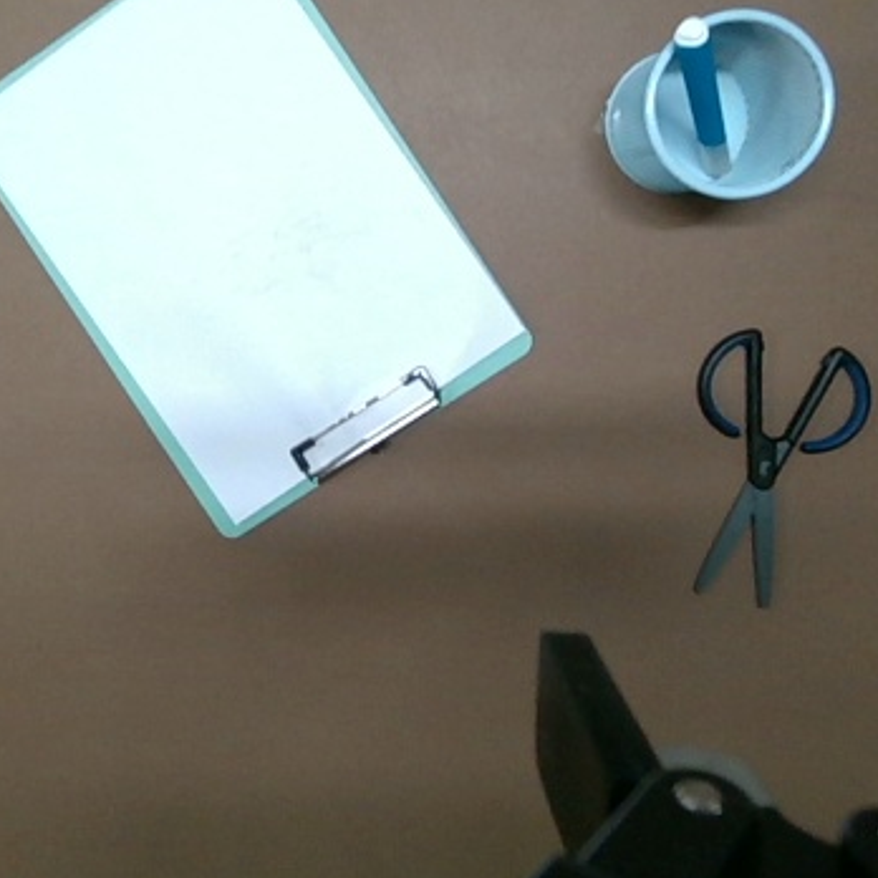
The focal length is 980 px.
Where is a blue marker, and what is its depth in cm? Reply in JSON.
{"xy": [697, 56], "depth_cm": 45.6}
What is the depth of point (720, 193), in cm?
47.2
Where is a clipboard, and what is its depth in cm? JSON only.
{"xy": [203, 170], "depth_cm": 58.3}
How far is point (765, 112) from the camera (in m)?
0.524
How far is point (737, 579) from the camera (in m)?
0.575
